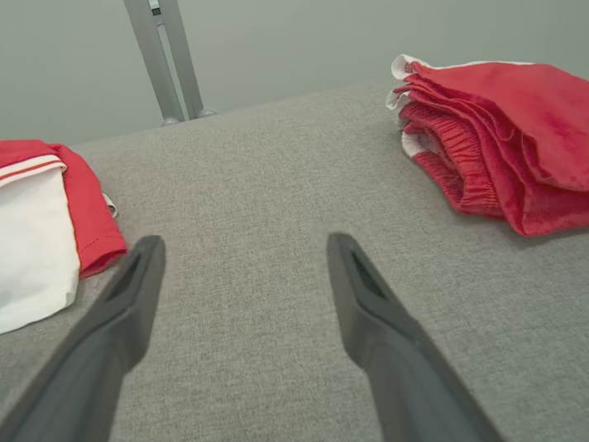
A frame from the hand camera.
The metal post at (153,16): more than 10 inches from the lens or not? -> yes
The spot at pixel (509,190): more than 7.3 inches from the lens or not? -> yes
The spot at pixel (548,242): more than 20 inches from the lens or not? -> no
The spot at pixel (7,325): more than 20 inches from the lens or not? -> no
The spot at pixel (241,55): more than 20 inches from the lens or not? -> yes
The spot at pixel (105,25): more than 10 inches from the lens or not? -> yes
